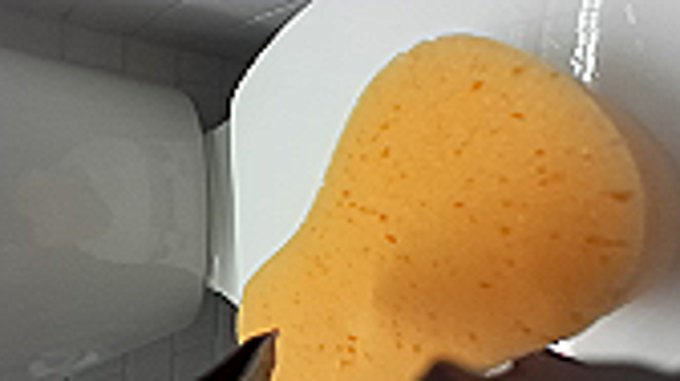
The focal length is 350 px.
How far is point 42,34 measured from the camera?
19.12 inches

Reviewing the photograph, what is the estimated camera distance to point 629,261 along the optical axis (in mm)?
94

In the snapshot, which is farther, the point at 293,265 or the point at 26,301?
the point at 26,301

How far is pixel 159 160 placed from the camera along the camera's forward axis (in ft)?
1.336

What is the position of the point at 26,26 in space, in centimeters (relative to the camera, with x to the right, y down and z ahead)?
(-41.2, -22.7, 47.5)

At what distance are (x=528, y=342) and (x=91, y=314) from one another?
0.432 meters

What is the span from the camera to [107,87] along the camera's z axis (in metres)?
0.404

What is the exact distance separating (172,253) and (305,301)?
28.3 cm

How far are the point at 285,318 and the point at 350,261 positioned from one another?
0.198 ft

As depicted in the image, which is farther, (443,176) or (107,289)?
(107,289)

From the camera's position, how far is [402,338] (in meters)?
0.143

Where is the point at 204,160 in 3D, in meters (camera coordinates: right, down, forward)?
(-0.158, -0.042, 0.442)

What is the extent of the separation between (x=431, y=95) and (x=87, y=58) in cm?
57.9

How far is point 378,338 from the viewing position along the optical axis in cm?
15.1

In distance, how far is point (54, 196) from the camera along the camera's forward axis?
1.124 ft

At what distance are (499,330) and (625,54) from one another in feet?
0.411

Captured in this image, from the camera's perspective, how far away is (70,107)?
14.37 inches

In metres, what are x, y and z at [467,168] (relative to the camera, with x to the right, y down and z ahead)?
(0.047, -0.009, 0.122)

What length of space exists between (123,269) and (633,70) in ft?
1.460

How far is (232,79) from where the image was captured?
64.8 centimetres

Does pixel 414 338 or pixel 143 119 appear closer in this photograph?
pixel 414 338

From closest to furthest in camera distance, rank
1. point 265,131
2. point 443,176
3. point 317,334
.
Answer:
point 443,176 < point 317,334 < point 265,131

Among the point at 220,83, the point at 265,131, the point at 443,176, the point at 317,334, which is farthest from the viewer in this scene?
the point at 220,83
